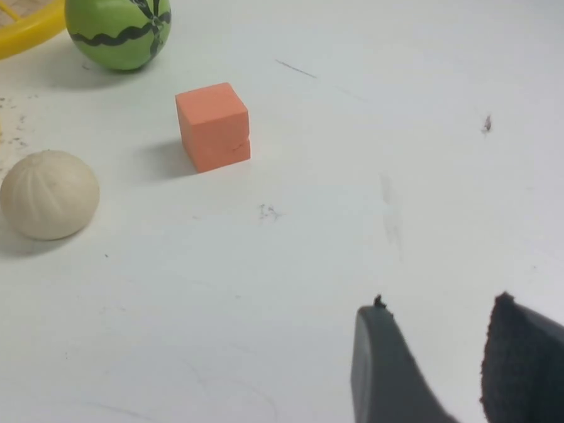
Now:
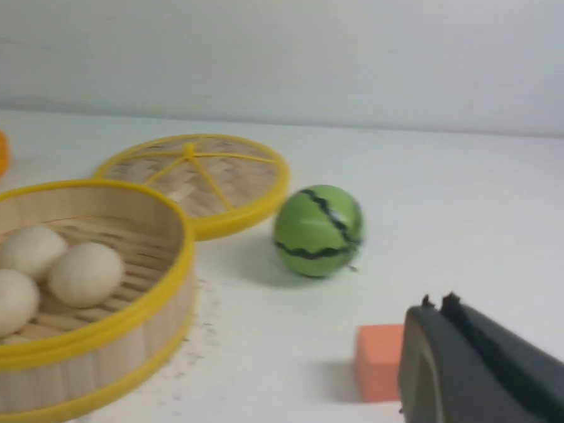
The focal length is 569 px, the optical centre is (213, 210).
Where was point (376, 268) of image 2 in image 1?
[194, 50]
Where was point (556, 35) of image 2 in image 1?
out of view
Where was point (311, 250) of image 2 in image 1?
[113, 34]
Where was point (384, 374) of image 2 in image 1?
[212, 133]
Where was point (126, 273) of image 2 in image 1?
out of view
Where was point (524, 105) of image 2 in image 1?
out of view
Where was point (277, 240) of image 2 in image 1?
[73, 33]
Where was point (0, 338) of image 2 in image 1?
out of view
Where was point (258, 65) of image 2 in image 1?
out of view
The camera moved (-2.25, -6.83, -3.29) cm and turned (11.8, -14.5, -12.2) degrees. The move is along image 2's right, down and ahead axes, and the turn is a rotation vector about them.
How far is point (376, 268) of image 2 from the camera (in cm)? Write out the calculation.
Match in image 1: (194, 50)
Lens distortion: small
With the camera's turn undone = (194, 50) rotated by (-11.8, 14.5, 12.2) degrees = (360, 183)
Parallax in y = 183 - 268 = -85 px
Pixels from centre = 183 - 210 = -27 px
Depth = (focal length * move down - pixels from centre * move ahead) / parallax = (569 * (-6.83) - (-27) * (-3.29)) / (-85) = (-3886.27 - 88.83) / (-85) = -3975.1 / (-85) = 46.8 cm
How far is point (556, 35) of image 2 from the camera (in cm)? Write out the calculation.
Match in image 1: out of view, so can't triangulate
Estimated depth ~ 65.7 cm
